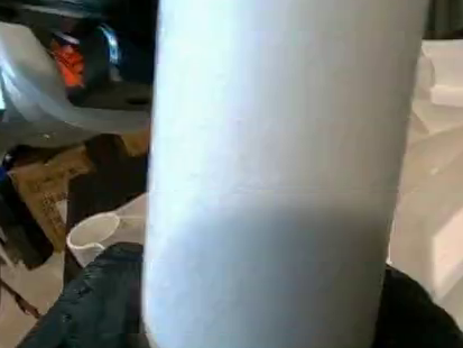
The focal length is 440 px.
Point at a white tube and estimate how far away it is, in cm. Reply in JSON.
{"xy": [289, 52], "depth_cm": 5.8}
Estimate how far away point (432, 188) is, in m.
0.320
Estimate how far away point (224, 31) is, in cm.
6.1
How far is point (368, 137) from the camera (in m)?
0.063
